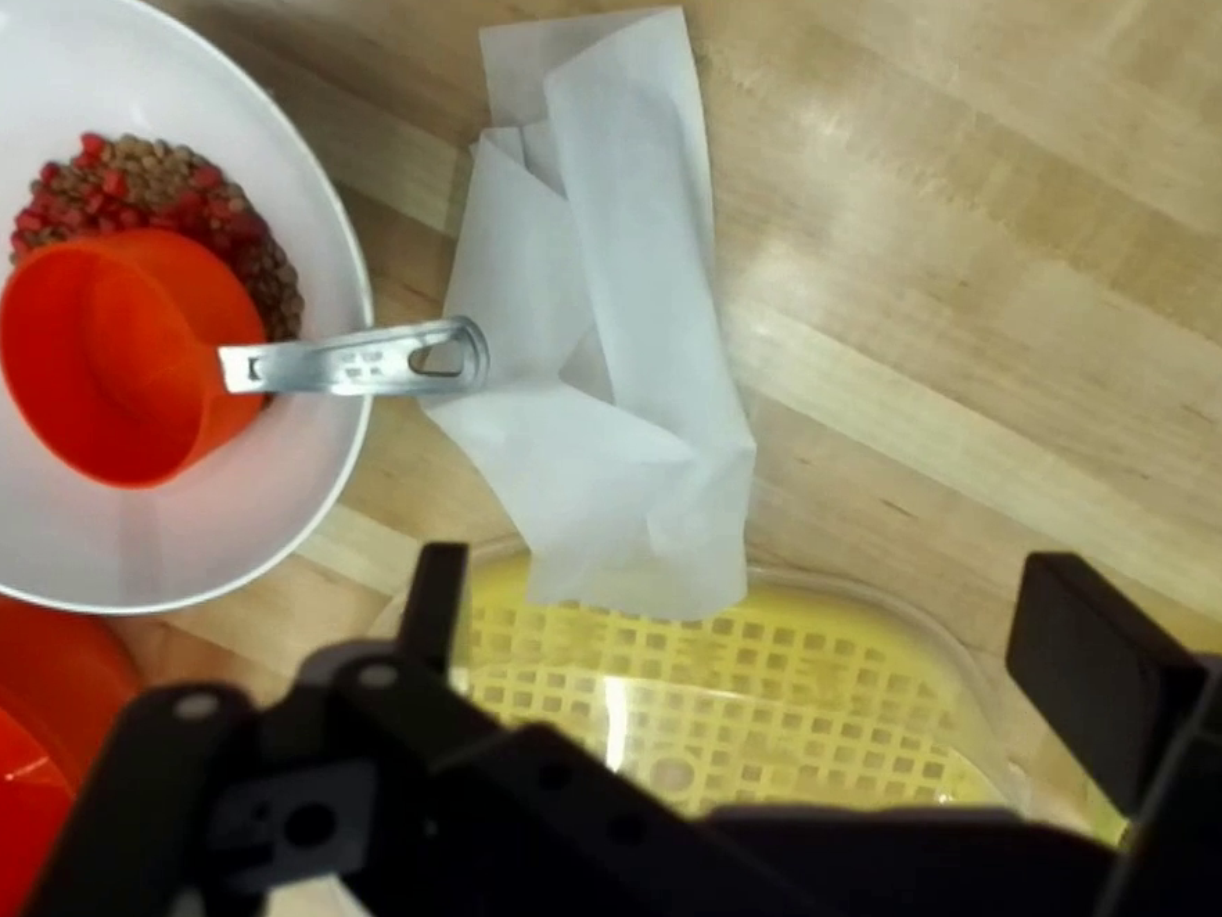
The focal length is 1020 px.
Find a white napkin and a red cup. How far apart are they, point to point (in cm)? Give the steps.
White napkin: at (600, 432), depth ≈ 33.0 cm
Red cup: at (126, 304), depth ≈ 32.1 cm
Gap in the image plane ≈ 15.5 cm
Depth gap = 33.0 − 32.1 = 0.9 cm
Straight-line distance = √(gap in the image plane² + depth gap²) = √(15.5² + 0.9²) = 15.5 cm
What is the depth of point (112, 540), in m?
0.318
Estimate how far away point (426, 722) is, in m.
0.104
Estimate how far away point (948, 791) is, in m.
0.379
